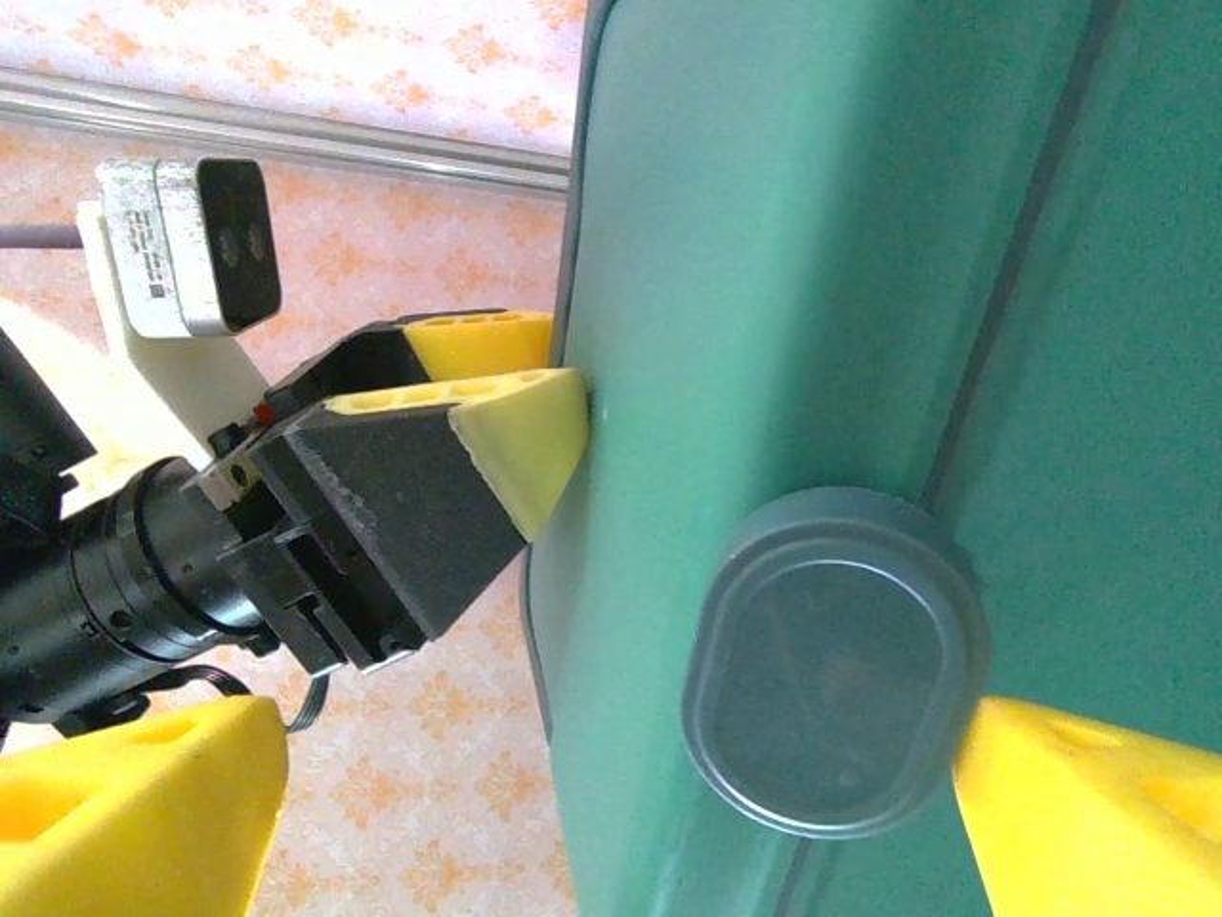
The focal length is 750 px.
> open gripper how much for the grey oval knob at 831,661?
3.5 centimeters
> What depth would a depth sensor at the camera report for the grey oval knob at 831,661?
9.3 centimeters
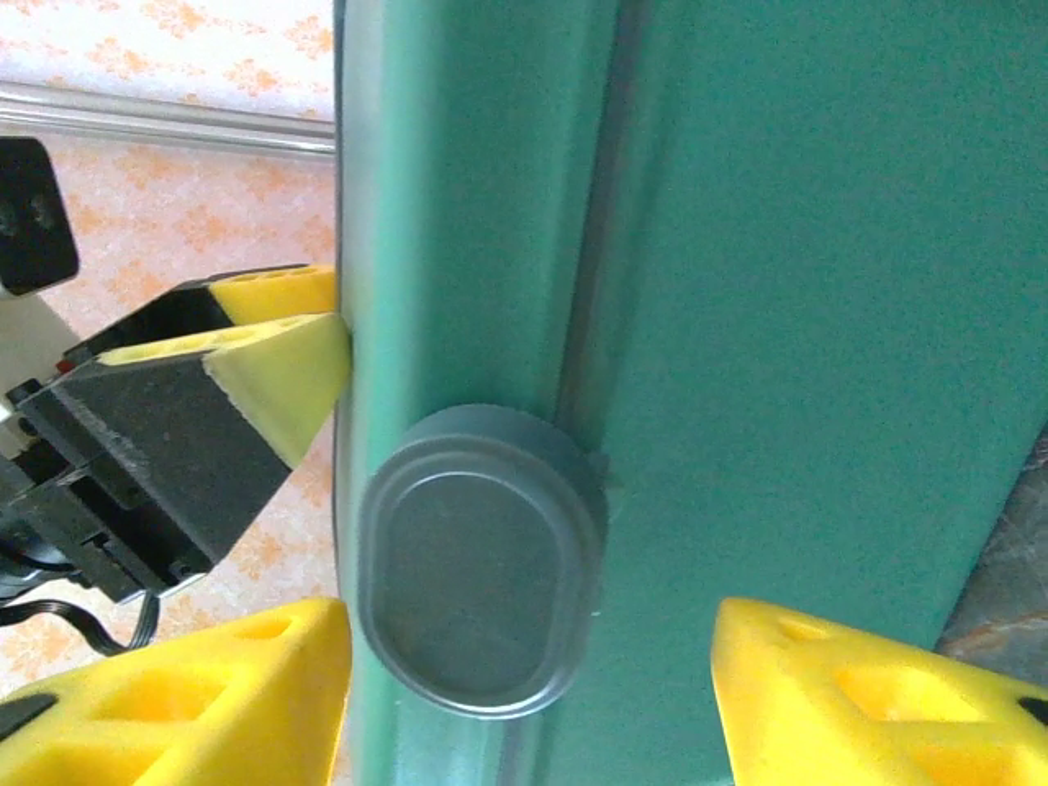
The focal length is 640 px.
> open gripper how much for the grey oval latch at 483,557?
3.4 centimeters
> What depth would a depth sensor at the camera report for the grey oval latch at 483,557?
8.7 centimeters
